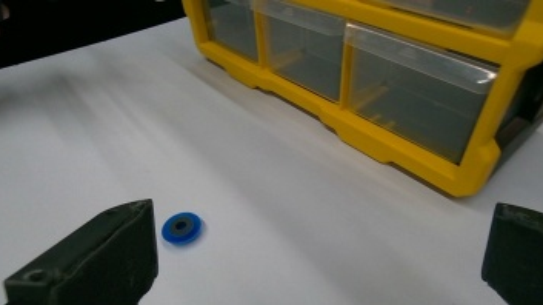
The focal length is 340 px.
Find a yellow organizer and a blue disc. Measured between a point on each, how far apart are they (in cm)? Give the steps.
Yellow organizer: pixel (402, 70), depth ~ 25.3 cm
Blue disc: pixel (183, 227), depth ~ 25.5 cm
Difference in the image plane ~ 20.4 cm
Depth difference = 25.5 - 25.3 = 0.2 cm
Distance = sqrt(difference in the image plane**2 + depth difference**2) = sqrt(20.4**2 + 0.2**2) = 20.4 cm
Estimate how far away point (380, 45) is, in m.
0.241
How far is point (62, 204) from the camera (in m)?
0.280
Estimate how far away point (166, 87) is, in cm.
41.8
